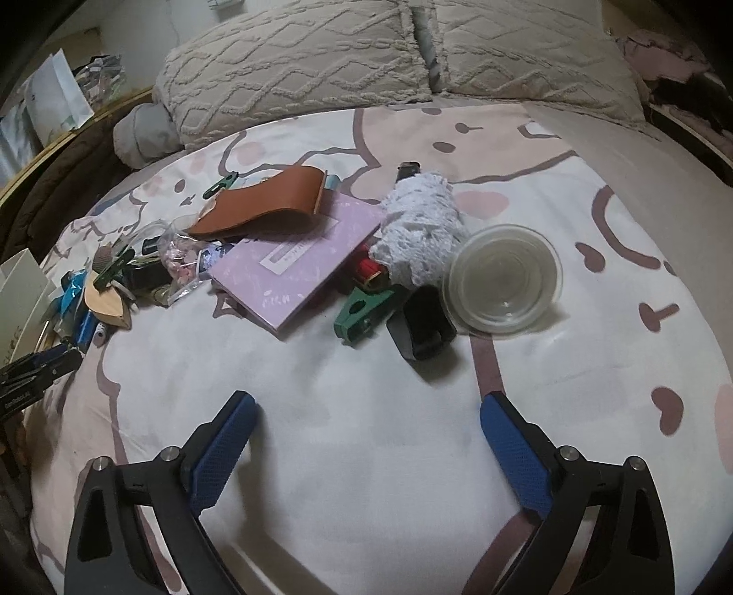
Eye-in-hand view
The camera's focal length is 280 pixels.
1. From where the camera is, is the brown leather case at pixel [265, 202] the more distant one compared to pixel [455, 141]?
No
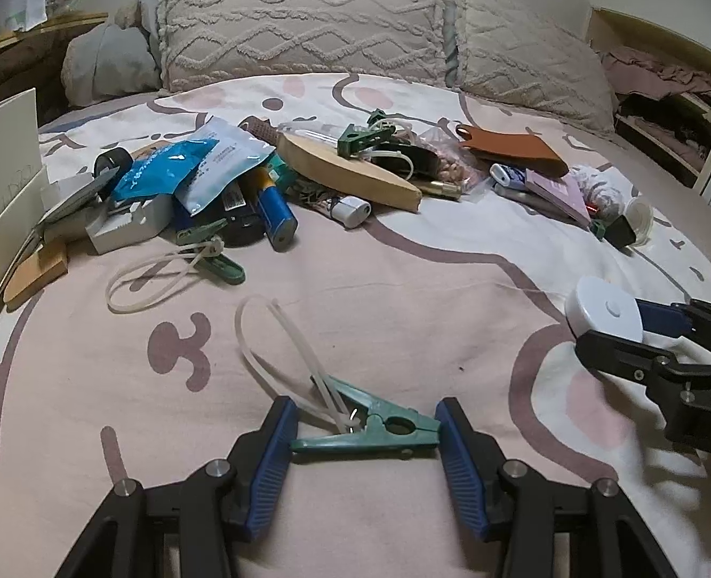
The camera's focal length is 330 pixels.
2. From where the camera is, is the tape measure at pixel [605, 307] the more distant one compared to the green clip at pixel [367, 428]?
Yes
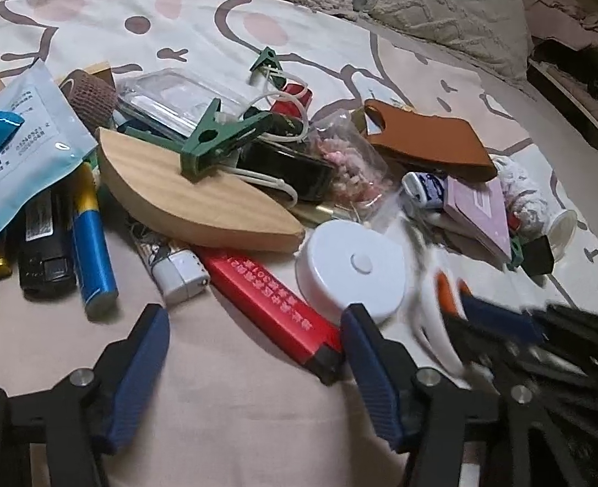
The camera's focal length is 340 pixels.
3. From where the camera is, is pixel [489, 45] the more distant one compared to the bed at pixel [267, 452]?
Yes
